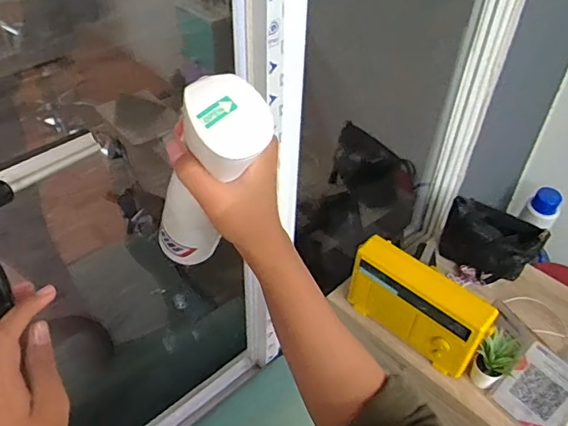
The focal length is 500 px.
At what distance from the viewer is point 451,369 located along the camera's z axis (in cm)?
98.8

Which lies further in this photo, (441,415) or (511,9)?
(511,9)

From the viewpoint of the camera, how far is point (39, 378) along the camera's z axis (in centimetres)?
33.0

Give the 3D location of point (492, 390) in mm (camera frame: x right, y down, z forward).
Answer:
(404, 344, 976)

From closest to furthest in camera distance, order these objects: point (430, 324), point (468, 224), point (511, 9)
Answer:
1. point (430, 324)
2. point (511, 9)
3. point (468, 224)

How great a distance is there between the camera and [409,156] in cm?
255.3

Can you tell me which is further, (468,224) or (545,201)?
(545,201)

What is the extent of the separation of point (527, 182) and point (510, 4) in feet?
3.42

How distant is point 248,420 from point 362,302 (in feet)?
1.46

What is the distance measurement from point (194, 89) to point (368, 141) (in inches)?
58.76

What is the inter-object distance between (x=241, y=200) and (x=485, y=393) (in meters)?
0.86

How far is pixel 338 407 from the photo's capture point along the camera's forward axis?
40.7 centimetres

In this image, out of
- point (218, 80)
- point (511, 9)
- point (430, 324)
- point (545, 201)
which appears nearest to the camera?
point (218, 80)

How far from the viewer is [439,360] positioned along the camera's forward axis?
0.99 m

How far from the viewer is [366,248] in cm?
102.8

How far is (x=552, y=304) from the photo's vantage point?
1369 millimetres

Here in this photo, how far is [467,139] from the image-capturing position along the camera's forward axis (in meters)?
1.49

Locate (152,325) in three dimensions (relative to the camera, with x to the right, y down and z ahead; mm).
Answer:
(-498, 427, 1887)

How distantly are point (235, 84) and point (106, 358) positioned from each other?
5.375 ft

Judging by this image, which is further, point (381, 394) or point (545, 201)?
point (545, 201)

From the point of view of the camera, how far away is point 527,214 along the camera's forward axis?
198.3 centimetres

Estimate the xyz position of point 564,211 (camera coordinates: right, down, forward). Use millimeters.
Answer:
(1108, -5, 1999)

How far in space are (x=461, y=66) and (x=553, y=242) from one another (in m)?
1.18
